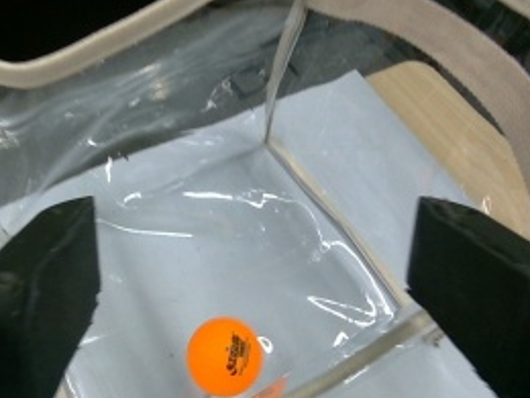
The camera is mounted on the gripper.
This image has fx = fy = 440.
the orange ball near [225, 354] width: 5.0 centimeters.
